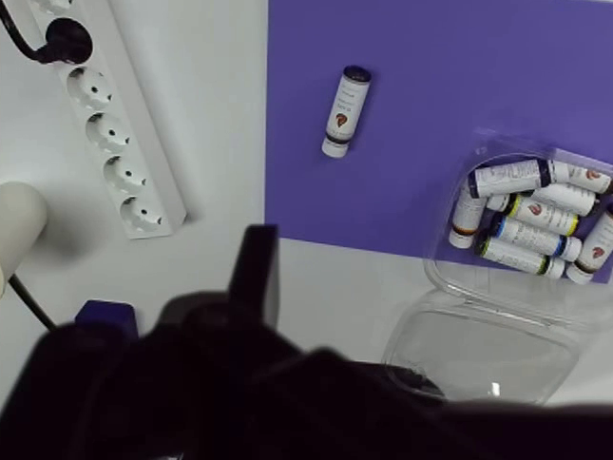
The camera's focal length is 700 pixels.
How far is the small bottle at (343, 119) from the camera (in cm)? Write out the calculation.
True size: about 8.3 cm
Edges: (332, 156), (360, 67)
Apparent size = sqrt((360 - 332)^2 + (156 - 67)^2) = 93 px
Distance from the camera = focal length * true size / apparent size = 700 * 8.3 / 93 = 62.5 cm
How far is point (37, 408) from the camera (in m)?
0.092
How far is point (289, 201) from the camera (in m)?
0.658
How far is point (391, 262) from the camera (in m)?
0.675
